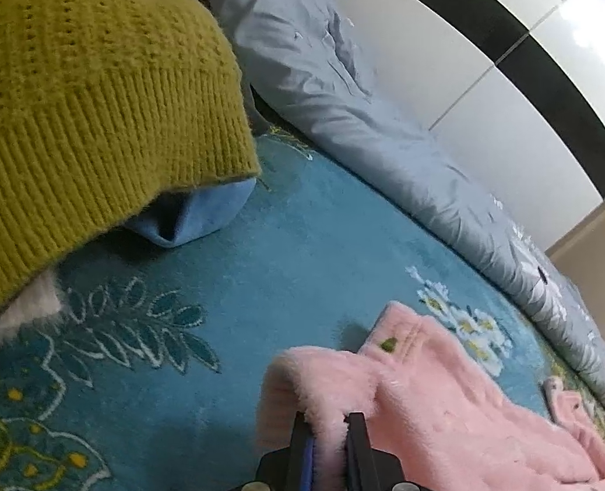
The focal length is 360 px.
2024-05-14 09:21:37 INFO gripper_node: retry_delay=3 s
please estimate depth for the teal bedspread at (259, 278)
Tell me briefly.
Around 26.7cm.
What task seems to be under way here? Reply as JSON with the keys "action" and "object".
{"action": "picking up or handling", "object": "pink fuzzy garment or cloth"}
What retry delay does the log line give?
3 seconds
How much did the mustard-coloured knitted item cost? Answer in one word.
Unknown
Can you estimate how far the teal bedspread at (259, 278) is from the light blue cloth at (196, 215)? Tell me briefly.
About 7.3cm apart.
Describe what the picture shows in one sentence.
A gripper holds or touches a fluffy pink cloth item on a teal floral bedspread, with a mustard knitted item to the left and a grey-blue padded edge along a black and white wall.
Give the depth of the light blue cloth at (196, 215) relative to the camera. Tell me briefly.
About 22.1cm from the camera.
